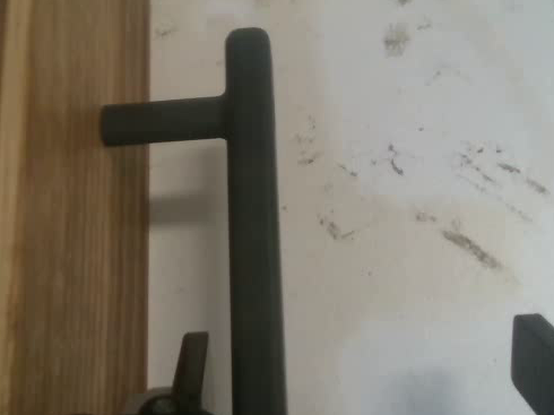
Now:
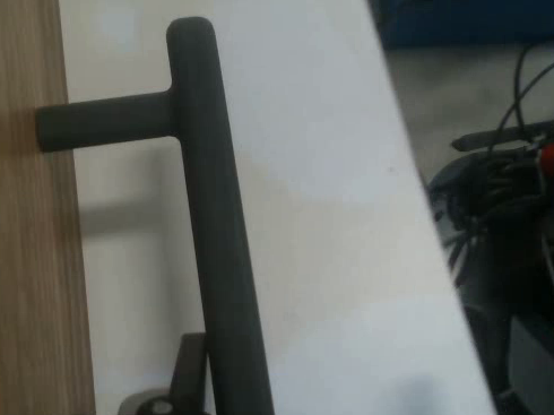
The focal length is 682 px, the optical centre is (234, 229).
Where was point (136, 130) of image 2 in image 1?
moved
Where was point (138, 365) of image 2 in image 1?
out of view
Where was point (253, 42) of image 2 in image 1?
out of view
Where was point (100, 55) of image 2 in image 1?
out of view
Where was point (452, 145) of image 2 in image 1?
out of view
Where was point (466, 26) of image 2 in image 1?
out of view
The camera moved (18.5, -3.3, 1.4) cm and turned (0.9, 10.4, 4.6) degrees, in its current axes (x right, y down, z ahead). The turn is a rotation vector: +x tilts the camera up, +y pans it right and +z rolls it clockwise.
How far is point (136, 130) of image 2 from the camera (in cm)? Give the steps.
In image 1: it moved, so can't triangulate
Estimated depth ≈ 18.8 cm
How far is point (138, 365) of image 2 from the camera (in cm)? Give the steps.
In image 1: out of view, so can't triangulate
Estimated depth ≈ 25.3 cm
